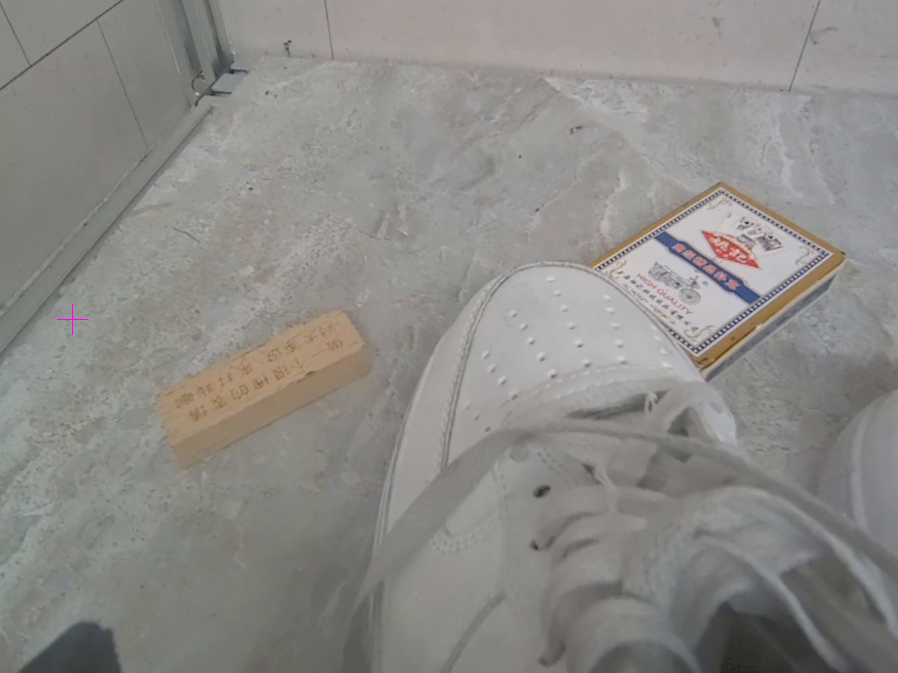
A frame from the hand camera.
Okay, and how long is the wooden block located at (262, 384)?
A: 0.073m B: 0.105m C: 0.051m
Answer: A
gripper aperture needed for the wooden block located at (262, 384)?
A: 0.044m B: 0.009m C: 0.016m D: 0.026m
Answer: D
